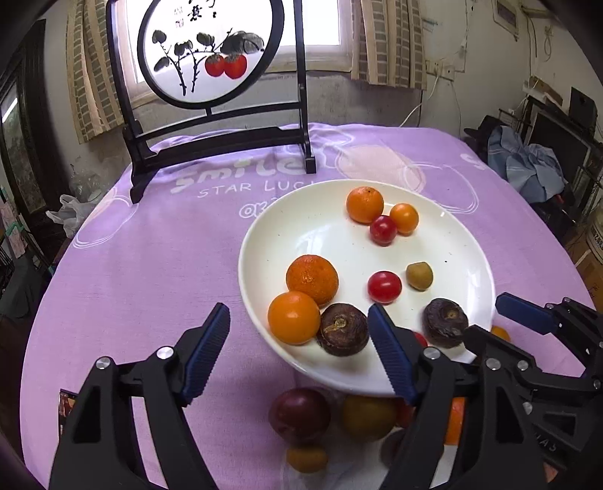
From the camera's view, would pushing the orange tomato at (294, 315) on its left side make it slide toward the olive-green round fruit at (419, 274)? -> yes
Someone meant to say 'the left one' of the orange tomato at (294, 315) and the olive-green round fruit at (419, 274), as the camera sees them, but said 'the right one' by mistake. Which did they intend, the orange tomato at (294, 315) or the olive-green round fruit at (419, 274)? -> the orange tomato
